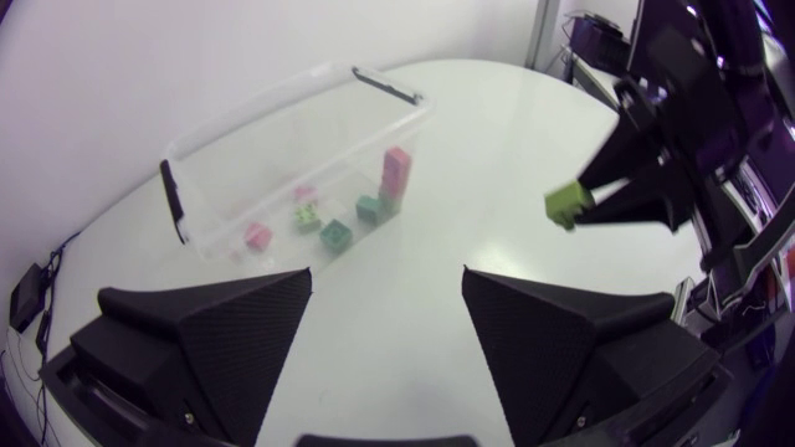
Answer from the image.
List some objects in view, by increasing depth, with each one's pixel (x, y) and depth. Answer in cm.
1. pink block: [257, 236]; 21.4 cm
2. pink block: [396, 162]; 31.5 cm
3. clear plastic container: [295, 175]; 41.3 cm

